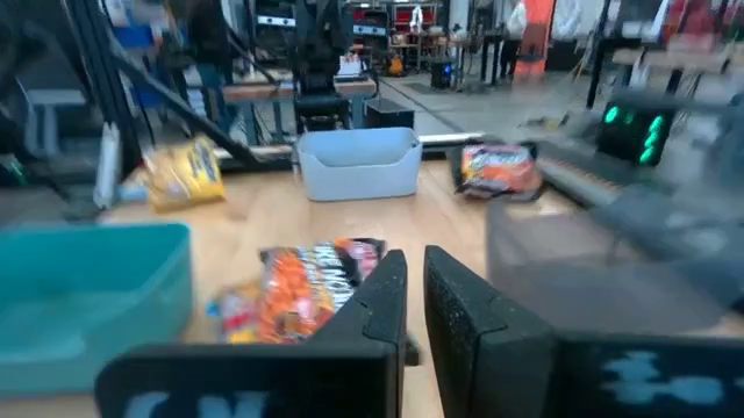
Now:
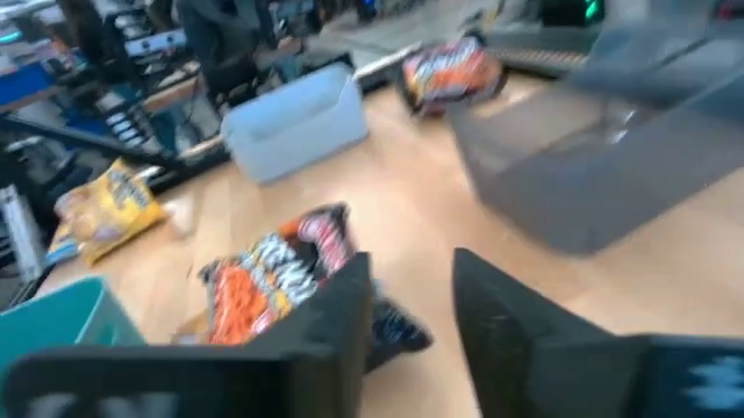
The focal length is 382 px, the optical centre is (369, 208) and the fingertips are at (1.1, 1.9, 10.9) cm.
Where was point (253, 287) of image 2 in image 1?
[303, 276]
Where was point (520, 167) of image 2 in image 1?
[530, 266]
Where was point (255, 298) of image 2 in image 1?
[302, 285]
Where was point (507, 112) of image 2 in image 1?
[535, 220]
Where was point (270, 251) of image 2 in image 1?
[322, 256]
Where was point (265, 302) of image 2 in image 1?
[309, 290]
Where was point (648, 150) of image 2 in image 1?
[627, 286]
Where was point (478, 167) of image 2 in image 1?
[496, 254]
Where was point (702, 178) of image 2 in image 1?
[669, 326]
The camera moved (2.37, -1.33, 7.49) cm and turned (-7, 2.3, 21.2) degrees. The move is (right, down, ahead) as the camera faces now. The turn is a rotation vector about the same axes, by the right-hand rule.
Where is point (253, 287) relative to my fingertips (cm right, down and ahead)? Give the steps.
Match in image 1: (303, 276)
Lens distortion: small
With the camera's turn undone = (303, 276) rotated by (7, -2.3, -21.2) degrees = (309, 252)
Shift in x = 309 - 253 = 56 px
Pixels from centre = 309 - 369 = -60 px
Depth = (focal length × move right - pixels from centre × move ahead) / shift = (382 × 2.37 - (-60) × 7.49) / 56 = (905.34 - (-449.4)) / 56 = 1354.74 / 56 = 24.2 cm
Right of the camera = (x - centre x) × depth / focal length = (253 - 369) × 24.2 / 382 = -7.3 cm
Down from the camera = (y - centre y) × depth / focal length = (287 - 208) × 24.2 / 382 = 5.0 cm
From the fingertips = (right, down, depth) - fingertips = (-7.3, 5.0, 24.2) - (1.1, 1.9, 10.9) = (-8.4, 3.1, 13.3) cm
Between the fingers? no
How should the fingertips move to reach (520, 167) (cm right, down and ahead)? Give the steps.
Match in image 1: (530, 266)
Lens distortion: small
With the camera's turn undone = (530, 266) rotated by (7, -2.3, -21.2) degrees = (514, 161)
Shift in x = 514 - 520 = -6 px, too small to triangulate
Estimated depth ≈ 24.1 cm
Right of the camera = (x - centre x) × depth / focal length = (520 - 369) × 24.1 / 382 = 9.5 cm
Down from the camera = (y - centre y) × depth / focal length = (167 - 208) × 24.1 / 382 = -2.6 cm
From the fingertips = (right, down, depth) - fingertips = (9.5, -2.6, 24.1) - (1.1, 1.9, 10.9) = (8.4, -4.5, 13.2) cm
Between the fingers? no
